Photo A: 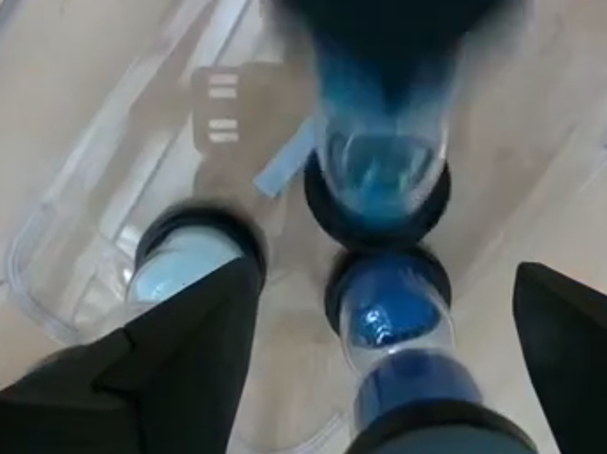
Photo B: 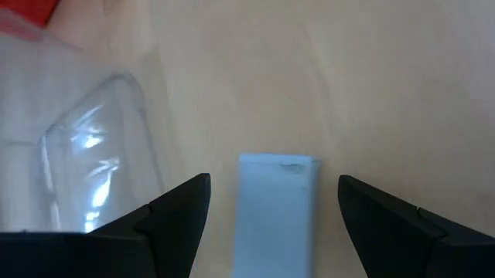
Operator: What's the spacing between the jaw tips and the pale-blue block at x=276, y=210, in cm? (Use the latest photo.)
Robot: about 1.1 centimetres
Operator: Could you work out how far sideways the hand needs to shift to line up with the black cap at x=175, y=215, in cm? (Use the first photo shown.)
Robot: left by 6.5 centimetres
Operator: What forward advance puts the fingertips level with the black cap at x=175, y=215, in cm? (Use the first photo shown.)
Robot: about 8.8 centimetres
